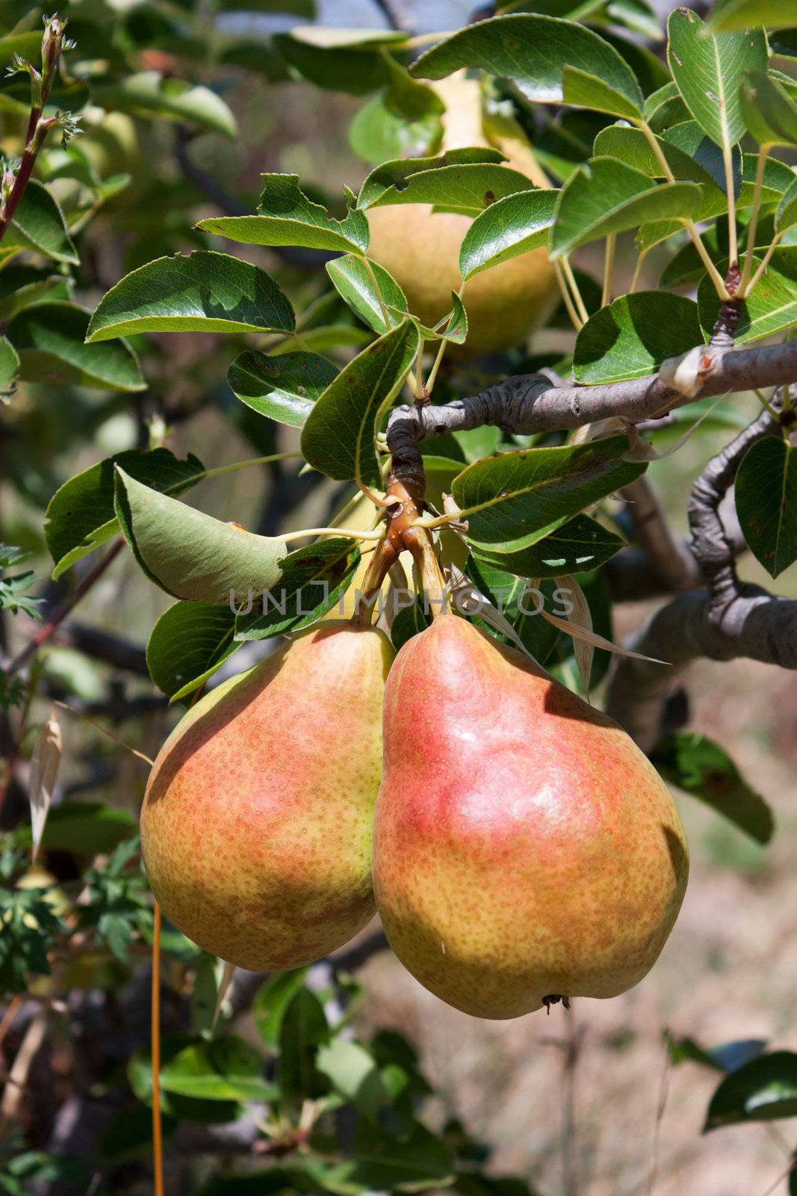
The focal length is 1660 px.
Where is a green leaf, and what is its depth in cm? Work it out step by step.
Pixel: (533, 57)
Edges: (420, 55), (631, 69)
Size in the image = sqrt((631 - 420)**2 + (69 - 55)**2) = 211 px
Physical size ~ 5.8 cm
Distance from the camera = focal length * physical size / size in the image = 1660 * 5.8 / 211 = 45.6 cm
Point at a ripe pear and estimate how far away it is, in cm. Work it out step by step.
Pixel: (516, 834)
Edges: (434, 622), (585, 996)
Size in the image = sqrt((585 - 434)**2 + (996 - 622)**2) = 403 px
Physical size ~ 9.8 cm
Distance from the camera = focal length * physical size / size in the image = 1660 * 9.8 / 403 = 40.4 cm
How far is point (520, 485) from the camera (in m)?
0.429
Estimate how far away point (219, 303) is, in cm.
46.6
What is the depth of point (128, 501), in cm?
40.3
